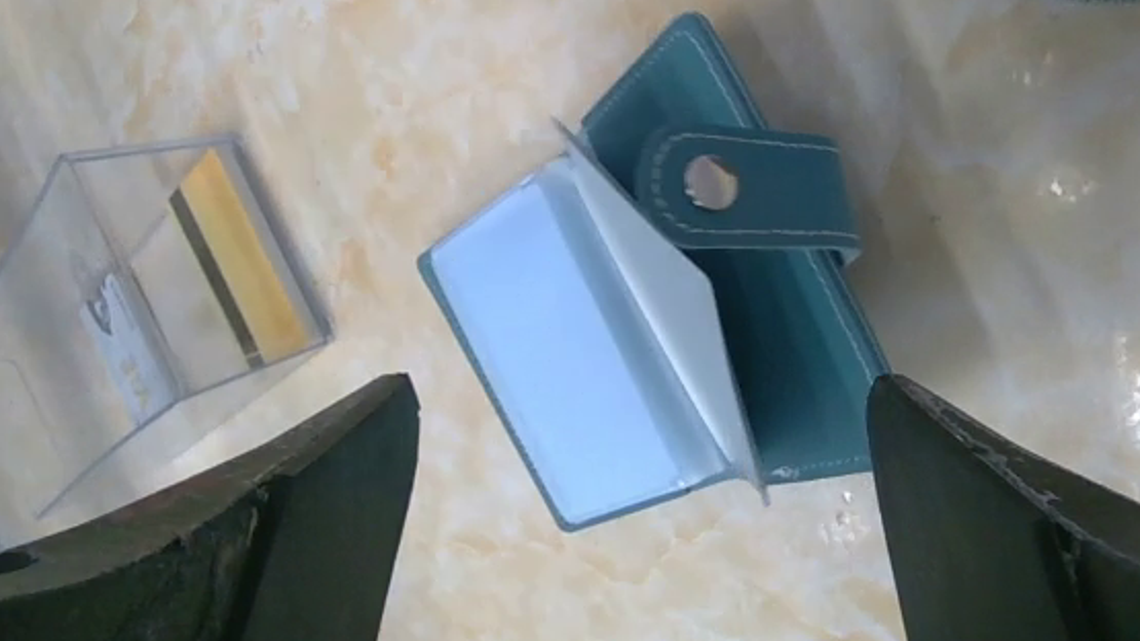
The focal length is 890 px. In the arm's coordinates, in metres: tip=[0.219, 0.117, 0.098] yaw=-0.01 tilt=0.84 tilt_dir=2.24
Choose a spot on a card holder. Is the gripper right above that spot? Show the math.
Card holder: pixel (711, 204)
Spot straight below the gripper: (773, 320)
Offset right in the picture ≈ -0.002 m
Offset up in the picture ≈ 0.027 m
Picture right, in the arm's axes = (cos(yaw), sin(yaw)) = (cos(-0.01), sin(-0.01)) = (1.000, -0.010)
Picture up, in the arm's axes = (-sin(yaw), cos(yaw)) = (0.010, 1.000)
Move = offset right × picture right + offset up × picture up = -0.002 × (1.000, -0.010) + 0.027 × (0.010, 1.000) = (-0.002, 0.027) m
Target = tip + move = (0.219, 0.117) + (-0.002, 0.027) = (0.217, 0.144) m
Distance to move = √((-0.002)² + 0.027²) = 0.027 m
Lined up (within 0.02 m)? 0.027 ≥ 0.02, so no
